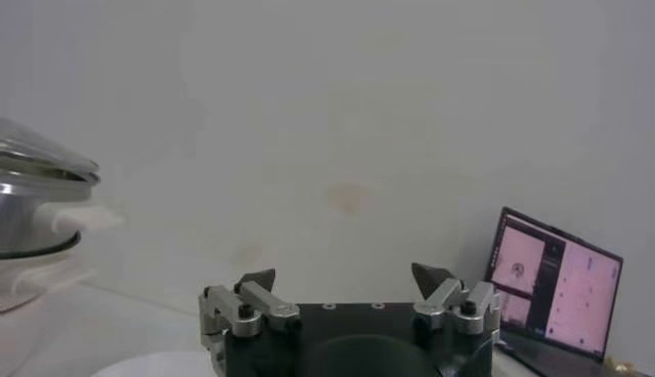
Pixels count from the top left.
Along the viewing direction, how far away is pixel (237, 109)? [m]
Roughly 0.685 meters.

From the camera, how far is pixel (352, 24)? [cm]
Roughly 72.0 centimeters.

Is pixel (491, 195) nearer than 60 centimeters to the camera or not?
No.

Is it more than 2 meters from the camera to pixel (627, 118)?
No.

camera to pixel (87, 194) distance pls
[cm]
Roughly 36.0 centimeters from the viewpoint.

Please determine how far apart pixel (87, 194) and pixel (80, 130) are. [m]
0.369 meters

